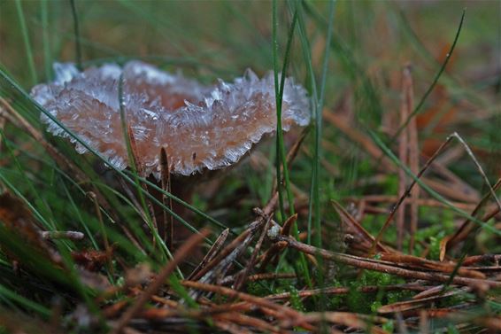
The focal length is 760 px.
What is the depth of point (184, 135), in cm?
14.8
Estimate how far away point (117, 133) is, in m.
0.150
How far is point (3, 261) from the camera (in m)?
0.146
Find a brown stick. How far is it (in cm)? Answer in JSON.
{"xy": [160, 278], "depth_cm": 12.7}
